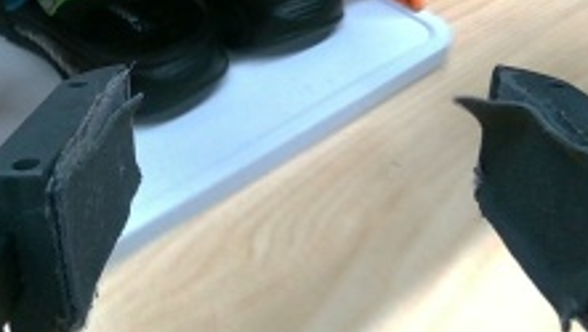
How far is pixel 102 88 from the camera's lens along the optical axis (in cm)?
9.7

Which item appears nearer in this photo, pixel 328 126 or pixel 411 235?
pixel 411 235

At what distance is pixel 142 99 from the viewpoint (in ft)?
0.830

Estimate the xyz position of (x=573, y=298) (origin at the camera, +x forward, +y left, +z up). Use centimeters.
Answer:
(8.7, -4.1, -1.9)

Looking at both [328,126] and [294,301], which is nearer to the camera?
[294,301]

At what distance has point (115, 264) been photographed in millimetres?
223

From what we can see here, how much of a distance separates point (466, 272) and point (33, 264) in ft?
0.610

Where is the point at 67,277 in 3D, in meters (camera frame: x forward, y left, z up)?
(0.080, 0.031, -0.015)

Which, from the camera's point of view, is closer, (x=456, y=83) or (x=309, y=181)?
(x=309, y=181)

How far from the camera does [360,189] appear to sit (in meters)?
0.255

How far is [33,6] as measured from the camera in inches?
9.84

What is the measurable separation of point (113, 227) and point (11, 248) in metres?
0.023

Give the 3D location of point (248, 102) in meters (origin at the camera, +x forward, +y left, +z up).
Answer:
(0.275, 0.022, 0.031)

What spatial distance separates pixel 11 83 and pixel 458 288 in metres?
0.222

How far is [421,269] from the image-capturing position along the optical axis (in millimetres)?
231

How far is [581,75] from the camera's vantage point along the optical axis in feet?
1.041

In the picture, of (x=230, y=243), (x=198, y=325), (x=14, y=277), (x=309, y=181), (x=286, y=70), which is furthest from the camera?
(x=286, y=70)

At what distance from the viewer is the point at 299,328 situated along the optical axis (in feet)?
0.694

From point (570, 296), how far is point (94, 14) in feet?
0.750

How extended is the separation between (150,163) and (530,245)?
18.0 centimetres

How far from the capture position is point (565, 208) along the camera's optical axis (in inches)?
3.47

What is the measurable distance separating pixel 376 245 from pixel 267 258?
0.044 metres

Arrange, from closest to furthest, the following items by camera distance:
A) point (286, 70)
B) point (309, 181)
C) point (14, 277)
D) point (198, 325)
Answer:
point (14, 277)
point (198, 325)
point (309, 181)
point (286, 70)
